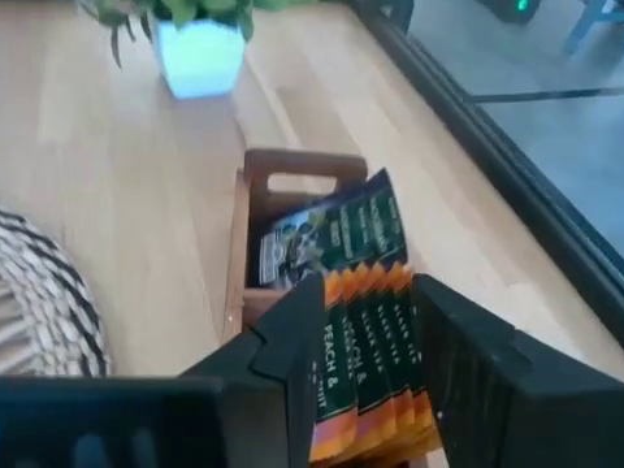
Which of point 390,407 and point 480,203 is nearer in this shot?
point 390,407

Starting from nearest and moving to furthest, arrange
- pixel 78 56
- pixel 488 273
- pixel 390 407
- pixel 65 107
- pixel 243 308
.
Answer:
pixel 390 407, pixel 243 308, pixel 488 273, pixel 65 107, pixel 78 56

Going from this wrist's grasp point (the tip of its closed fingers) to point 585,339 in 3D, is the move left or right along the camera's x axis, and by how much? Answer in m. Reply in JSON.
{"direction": "right", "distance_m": 0.161}

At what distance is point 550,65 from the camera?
7.968 feet

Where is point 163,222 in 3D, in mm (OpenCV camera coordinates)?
(-95, -7, 271)

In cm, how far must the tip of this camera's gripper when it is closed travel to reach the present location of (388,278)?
6.2

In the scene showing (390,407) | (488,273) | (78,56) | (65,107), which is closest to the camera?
(390,407)

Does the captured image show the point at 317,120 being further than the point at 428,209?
Yes

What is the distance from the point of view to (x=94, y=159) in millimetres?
299

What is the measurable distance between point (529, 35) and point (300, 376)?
326.3 centimetres

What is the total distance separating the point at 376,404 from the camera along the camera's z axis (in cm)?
14.3

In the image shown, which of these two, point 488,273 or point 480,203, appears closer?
point 488,273

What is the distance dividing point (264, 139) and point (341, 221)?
0.489ft

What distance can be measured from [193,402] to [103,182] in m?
0.287

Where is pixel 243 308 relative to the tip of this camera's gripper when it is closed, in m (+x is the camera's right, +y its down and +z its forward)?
(-0.045, 0.016, 0.082)

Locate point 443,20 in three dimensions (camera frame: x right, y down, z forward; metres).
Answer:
(0.847, -1.372, 2.647)

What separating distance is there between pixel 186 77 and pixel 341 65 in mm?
176

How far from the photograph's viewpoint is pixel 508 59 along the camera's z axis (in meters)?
2.404

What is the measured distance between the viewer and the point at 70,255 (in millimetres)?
245

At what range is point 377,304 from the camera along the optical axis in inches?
6.43

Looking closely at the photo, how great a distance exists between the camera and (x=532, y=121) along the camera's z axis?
1956 mm

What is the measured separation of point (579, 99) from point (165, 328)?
255.8cm

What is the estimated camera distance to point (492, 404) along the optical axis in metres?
0.066

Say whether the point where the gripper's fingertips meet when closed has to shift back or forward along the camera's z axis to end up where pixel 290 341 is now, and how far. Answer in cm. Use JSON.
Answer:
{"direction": "back", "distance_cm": 3.8}

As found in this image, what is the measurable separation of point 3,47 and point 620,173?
6.963 feet

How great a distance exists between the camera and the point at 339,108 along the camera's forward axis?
39.0cm

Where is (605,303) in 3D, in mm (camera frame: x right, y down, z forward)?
(197, 47, 273)
